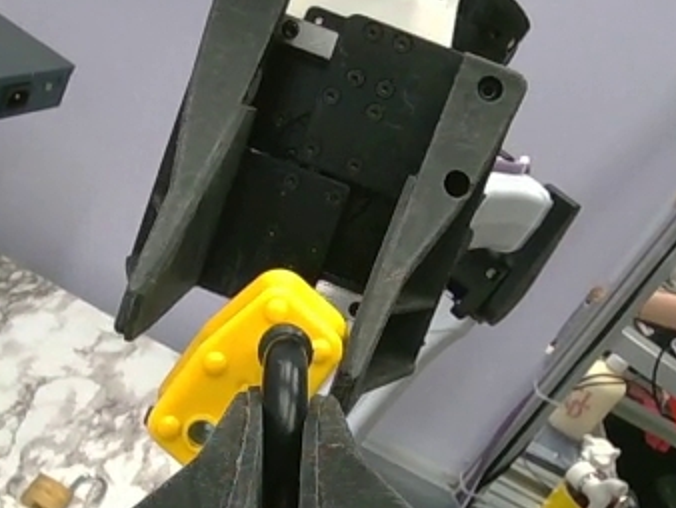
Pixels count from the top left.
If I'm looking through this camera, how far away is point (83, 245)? 0.965 metres or so.
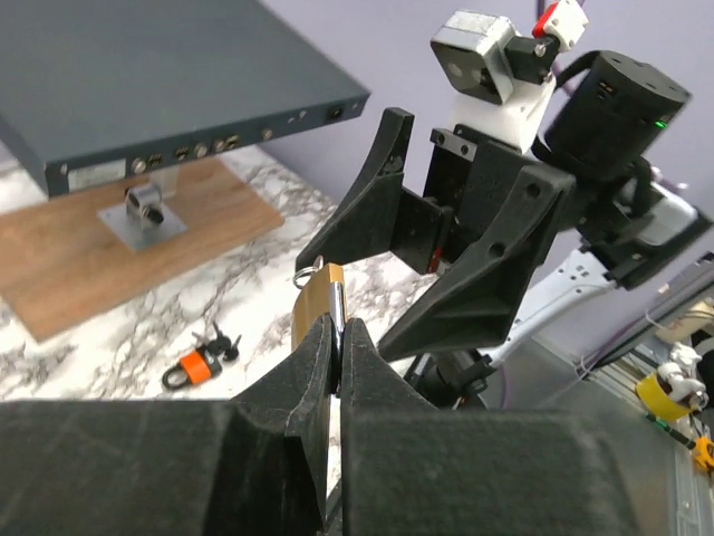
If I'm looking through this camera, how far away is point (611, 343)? 0.823 metres or so.
